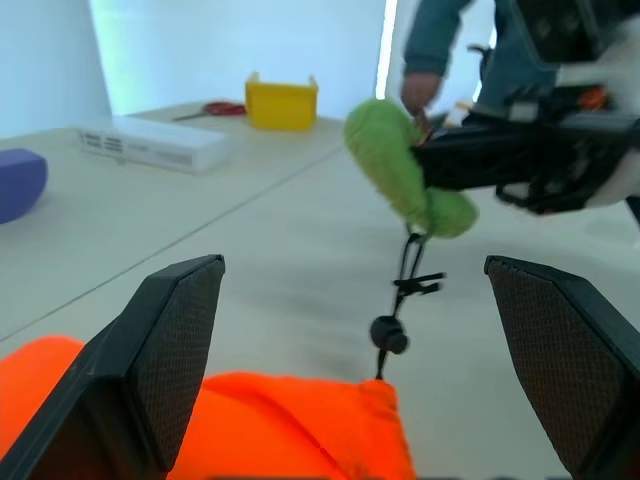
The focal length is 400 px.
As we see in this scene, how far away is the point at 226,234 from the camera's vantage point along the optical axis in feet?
1.130

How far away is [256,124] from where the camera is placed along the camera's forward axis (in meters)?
0.681

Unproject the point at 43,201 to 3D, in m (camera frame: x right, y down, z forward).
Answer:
(-0.267, -0.039, 0.376)

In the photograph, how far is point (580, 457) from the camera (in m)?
0.067

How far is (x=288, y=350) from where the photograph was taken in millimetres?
226

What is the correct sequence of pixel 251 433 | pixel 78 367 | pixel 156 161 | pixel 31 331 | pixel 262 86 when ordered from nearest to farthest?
pixel 78 367 < pixel 251 433 < pixel 31 331 < pixel 156 161 < pixel 262 86

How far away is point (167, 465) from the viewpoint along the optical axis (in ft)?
0.225

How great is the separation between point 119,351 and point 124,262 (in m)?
0.264

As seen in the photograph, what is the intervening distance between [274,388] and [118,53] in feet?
3.055

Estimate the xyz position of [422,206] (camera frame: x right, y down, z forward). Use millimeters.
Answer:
(39, -13, 151)

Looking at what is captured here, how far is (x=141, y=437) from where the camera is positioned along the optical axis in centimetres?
6.3

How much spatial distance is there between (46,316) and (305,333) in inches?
6.41

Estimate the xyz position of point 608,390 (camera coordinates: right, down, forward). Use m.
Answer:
(0.046, 0.024, 0.061)

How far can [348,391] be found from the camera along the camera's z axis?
16.8cm

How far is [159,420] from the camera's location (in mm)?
66

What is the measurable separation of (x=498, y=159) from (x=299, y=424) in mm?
141

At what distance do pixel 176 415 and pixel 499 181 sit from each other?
0.543ft

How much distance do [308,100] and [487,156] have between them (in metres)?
0.554

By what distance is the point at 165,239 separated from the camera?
0.329 meters

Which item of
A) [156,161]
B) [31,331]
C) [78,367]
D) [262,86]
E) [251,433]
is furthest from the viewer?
[262,86]

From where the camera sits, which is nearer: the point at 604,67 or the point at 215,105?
the point at 604,67

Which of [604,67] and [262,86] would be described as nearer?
[604,67]

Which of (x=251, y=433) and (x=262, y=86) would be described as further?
(x=262, y=86)
